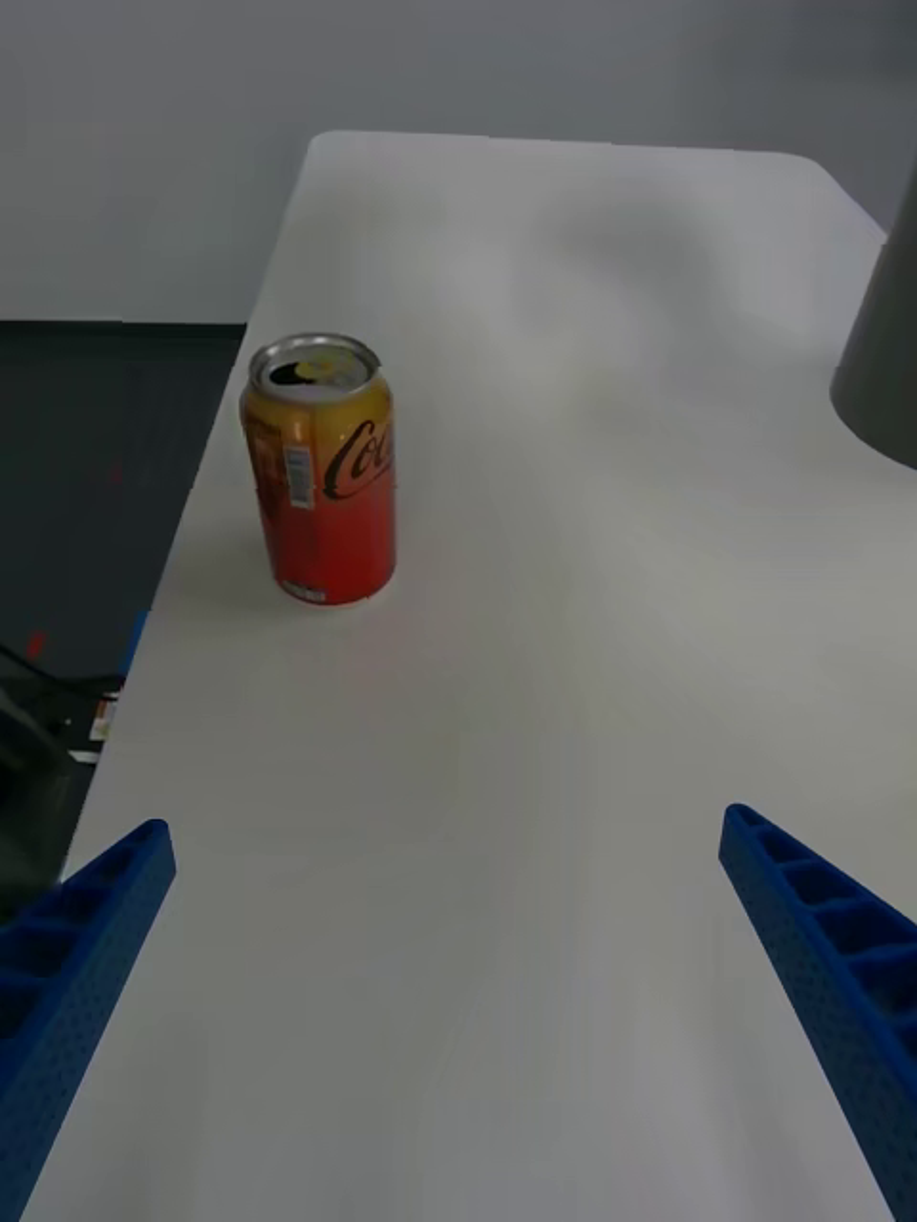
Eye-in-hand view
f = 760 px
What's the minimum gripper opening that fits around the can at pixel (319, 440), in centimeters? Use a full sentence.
The breadth of the can at pixel (319, 440) is about 6.0 centimeters.
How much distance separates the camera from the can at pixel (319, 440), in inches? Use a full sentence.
The can at pixel (319, 440) is at a depth of 11.9 inches.
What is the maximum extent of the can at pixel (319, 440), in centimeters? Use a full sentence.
The physical length of the can at pixel (319, 440) comes to roughly 12.6 centimeters.
